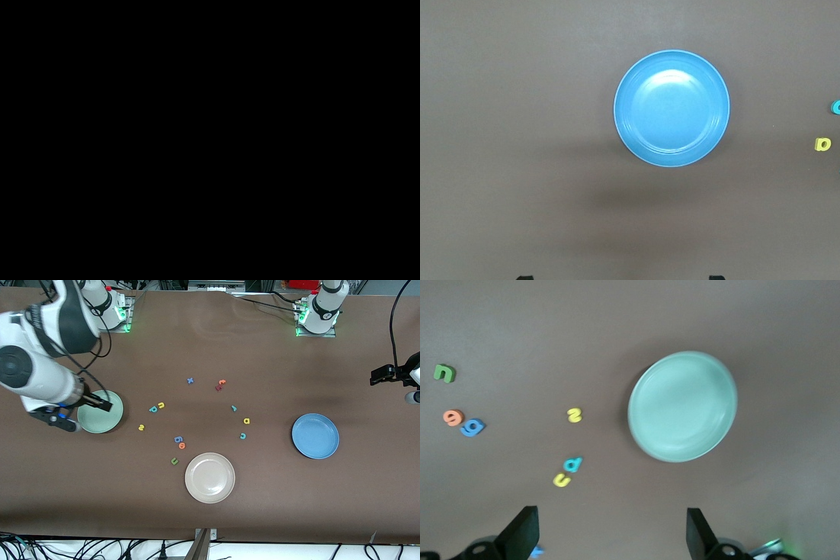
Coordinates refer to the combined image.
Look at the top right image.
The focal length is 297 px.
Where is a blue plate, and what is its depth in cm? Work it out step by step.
Pixel: (672, 107)
Opposite edges: (671, 50), (671, 167)
Size in the image = 167 - 50 = 117 px
Actual size ≈ 19.8 cm
Depth = focal length × actual size / size in the image = 297 × 19.8 / 117 = 50.3 cm
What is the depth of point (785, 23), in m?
0.486
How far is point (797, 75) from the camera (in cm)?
51.0
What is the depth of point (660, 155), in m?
0.535
